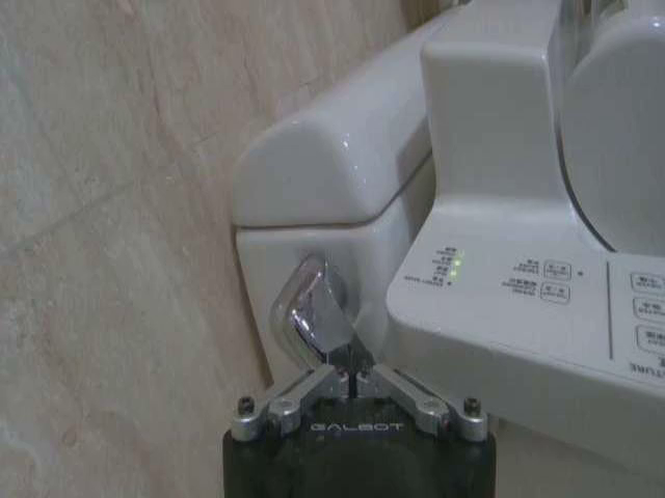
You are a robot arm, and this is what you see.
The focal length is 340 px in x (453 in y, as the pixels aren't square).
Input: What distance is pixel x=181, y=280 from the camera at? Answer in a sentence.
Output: Pixel x=181, y=280 is at a depth of 24.5 cm.
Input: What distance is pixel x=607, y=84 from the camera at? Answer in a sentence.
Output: Pixel x=607, y=84 is at a depth of 17.6 cm.
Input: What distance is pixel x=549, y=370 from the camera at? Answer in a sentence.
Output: Pixel x=549, y=370 is at a depth of 14.1 cm.
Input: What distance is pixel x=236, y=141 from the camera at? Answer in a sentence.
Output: Pixel x=236, y=141 is at a depth of 29.1 cm.
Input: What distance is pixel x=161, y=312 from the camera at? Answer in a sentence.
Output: Pixel x=161, y=312 is at a depth of 23.2 cm.
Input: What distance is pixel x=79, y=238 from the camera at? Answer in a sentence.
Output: Pixel x=79, y=238 is at a depth of 20.1 cm.
